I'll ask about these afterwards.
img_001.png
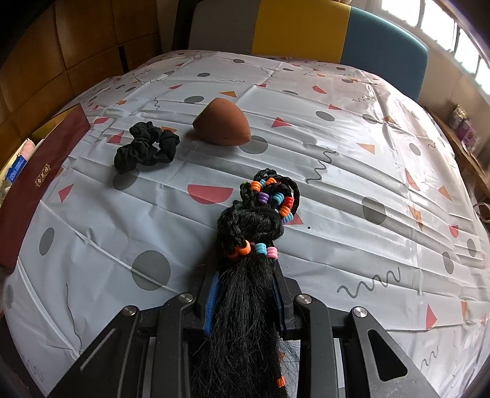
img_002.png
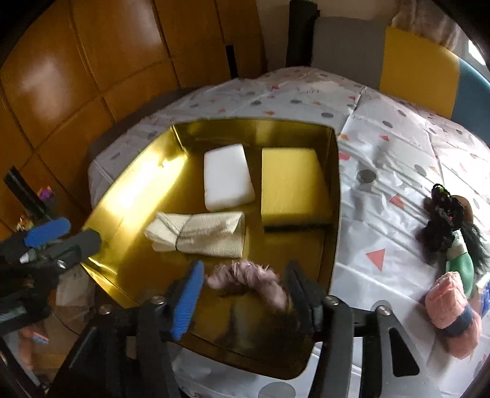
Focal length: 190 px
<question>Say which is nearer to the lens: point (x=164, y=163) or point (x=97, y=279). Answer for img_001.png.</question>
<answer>point (x=97, y=279)</answer>
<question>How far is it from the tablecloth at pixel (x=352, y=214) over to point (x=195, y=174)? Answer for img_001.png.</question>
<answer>approximately 14.4 centimeters</answer>
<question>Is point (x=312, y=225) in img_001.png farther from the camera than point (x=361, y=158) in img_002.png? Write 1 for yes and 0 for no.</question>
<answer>0</answer>
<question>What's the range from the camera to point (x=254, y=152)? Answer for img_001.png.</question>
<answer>approximately 18.1 centimeters</answer>
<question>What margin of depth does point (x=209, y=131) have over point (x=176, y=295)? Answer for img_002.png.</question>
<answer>approximately 22.1 centimeters</answer>
